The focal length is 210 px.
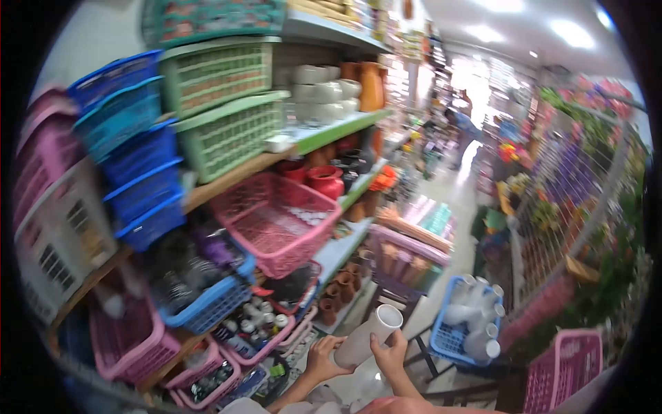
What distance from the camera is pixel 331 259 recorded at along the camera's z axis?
1.179m

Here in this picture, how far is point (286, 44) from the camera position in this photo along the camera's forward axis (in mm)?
904

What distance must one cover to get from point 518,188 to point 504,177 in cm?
35.6

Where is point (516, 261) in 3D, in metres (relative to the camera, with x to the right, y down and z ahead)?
(1.232, 0.383, 1.008)

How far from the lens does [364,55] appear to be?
103.0 cm

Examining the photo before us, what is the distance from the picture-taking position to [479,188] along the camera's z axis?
3.048 meters

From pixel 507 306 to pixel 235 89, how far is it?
62.07 inches

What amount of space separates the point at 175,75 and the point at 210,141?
0.149 m

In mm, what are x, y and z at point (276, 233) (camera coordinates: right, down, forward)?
(-216, 104, 746)

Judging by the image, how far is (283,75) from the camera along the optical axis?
31.89 inches

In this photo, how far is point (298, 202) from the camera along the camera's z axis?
0.854m

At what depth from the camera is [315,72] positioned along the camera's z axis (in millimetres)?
785

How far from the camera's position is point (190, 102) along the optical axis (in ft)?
0.937

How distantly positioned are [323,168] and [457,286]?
0.838 metres

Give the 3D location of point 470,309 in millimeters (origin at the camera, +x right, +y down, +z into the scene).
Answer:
(589, 455, 704)

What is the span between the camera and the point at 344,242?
1.257 metres

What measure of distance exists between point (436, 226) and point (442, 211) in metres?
0.124

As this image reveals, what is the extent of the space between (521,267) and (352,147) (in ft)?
4.396
